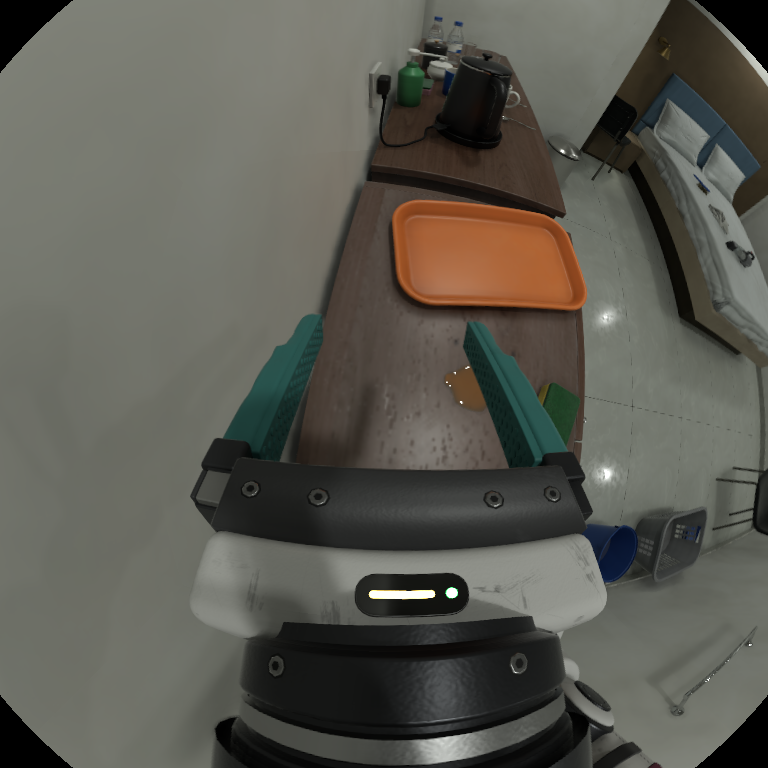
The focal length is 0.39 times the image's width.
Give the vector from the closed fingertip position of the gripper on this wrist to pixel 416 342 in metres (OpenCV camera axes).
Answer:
(0.043, -0.032, 0.280)

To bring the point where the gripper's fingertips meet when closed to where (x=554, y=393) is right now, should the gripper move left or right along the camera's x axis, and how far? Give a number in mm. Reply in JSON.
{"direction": "right", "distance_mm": 256}

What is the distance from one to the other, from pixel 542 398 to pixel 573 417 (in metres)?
0.061

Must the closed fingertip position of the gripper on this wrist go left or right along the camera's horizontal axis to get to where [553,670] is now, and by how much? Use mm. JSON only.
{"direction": "right", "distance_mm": 19}

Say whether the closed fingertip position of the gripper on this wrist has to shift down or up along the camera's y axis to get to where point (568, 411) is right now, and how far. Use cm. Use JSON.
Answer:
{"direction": "down", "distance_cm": 7.3}

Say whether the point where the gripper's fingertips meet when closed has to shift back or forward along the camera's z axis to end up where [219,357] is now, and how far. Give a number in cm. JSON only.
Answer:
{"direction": "forward", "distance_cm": 2.4}

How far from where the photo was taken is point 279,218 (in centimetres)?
23.0

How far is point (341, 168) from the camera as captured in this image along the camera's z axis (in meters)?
0.368

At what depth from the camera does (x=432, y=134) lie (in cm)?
55.3

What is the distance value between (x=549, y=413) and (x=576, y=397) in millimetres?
62

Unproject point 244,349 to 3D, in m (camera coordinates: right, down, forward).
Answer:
(-0.115, -0.029, 0.227)

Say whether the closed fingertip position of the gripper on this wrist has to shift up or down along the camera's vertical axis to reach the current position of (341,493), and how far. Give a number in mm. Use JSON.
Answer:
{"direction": "down", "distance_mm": 53}

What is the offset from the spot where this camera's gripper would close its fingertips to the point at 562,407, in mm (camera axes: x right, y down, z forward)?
(269, 67, 237)

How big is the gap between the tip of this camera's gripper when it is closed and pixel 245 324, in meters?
0.131

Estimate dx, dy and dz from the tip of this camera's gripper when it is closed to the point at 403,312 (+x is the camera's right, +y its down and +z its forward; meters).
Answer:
(0.024, -0.081, 0.289)

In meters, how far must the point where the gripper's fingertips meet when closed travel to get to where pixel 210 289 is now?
0.120

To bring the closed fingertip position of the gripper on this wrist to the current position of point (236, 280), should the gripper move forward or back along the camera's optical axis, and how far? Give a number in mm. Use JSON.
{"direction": "forward", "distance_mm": 24}

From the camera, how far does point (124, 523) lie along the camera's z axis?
98 mm

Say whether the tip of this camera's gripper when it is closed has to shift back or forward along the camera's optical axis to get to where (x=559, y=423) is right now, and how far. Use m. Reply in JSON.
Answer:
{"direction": "forward", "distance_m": 0.232}

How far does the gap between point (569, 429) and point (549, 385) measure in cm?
7.7
